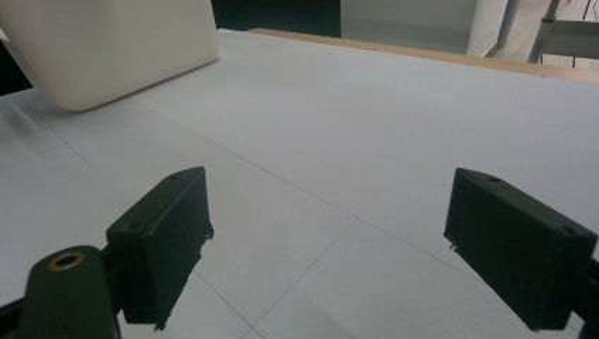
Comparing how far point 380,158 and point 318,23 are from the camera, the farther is point 318,23.
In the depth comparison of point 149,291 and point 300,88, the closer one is point 149,291.
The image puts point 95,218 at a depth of 22.6cm.
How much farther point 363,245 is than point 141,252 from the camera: 12.2cm.
